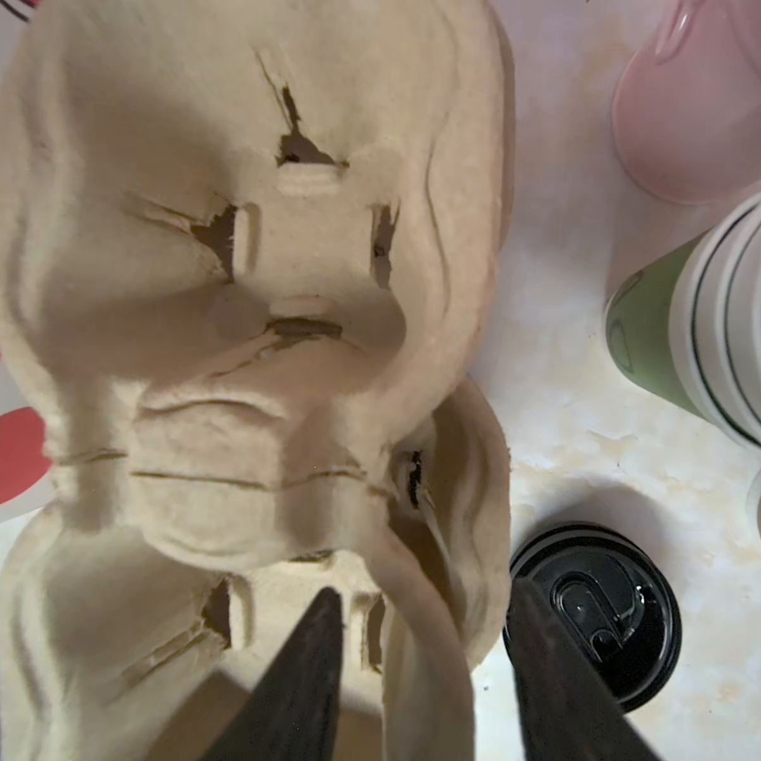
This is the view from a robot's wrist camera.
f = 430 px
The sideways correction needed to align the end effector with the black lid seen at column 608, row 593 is 3.9 inches right.
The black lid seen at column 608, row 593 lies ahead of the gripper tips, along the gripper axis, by 3.8 inches.
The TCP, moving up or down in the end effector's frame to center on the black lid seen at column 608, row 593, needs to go 4.8 inches down.
